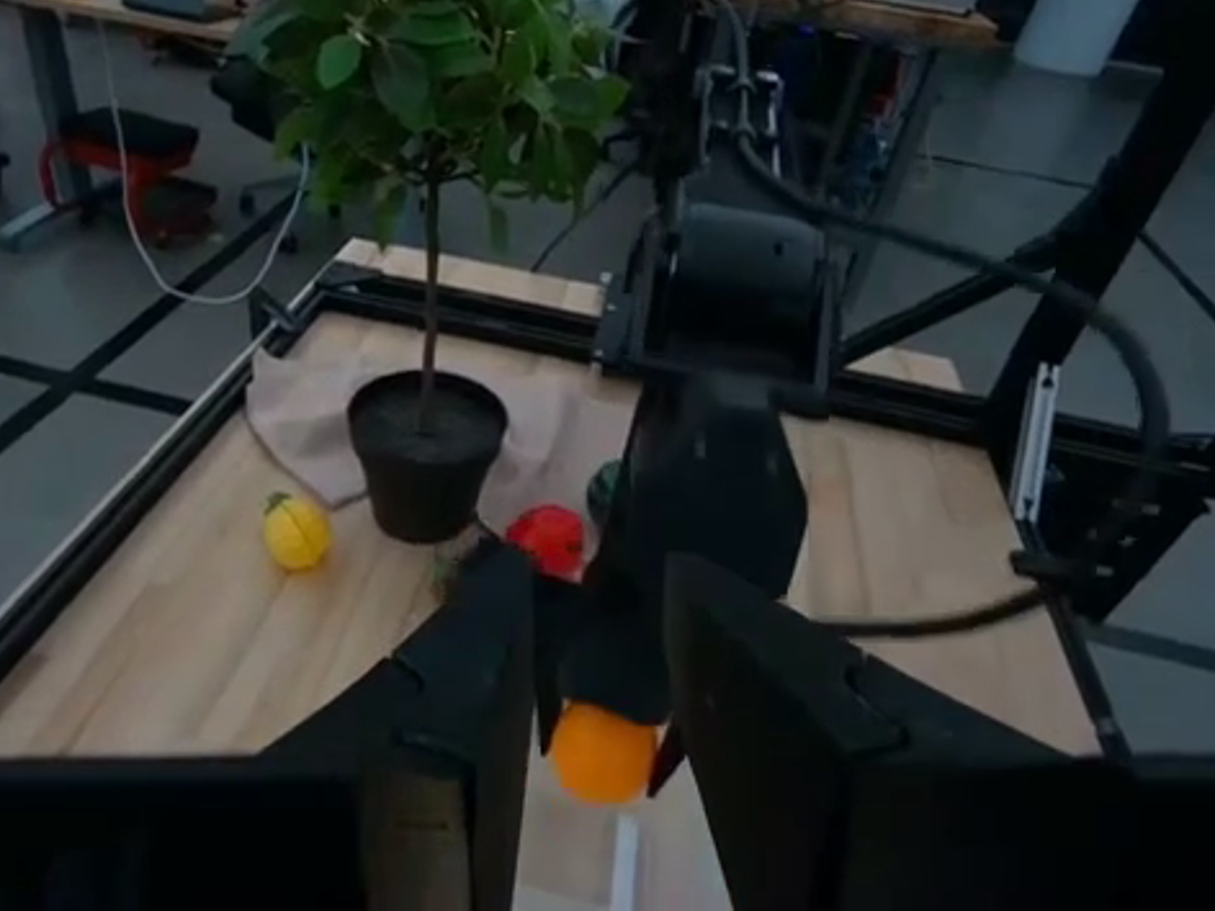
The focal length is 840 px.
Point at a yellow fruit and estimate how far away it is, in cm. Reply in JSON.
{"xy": [294, 521], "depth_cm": 61.0}
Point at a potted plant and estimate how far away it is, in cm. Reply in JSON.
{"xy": [444, 78], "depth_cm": 41.4}
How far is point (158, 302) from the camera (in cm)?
247.4
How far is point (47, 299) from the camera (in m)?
2.415
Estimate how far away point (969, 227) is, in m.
3.614
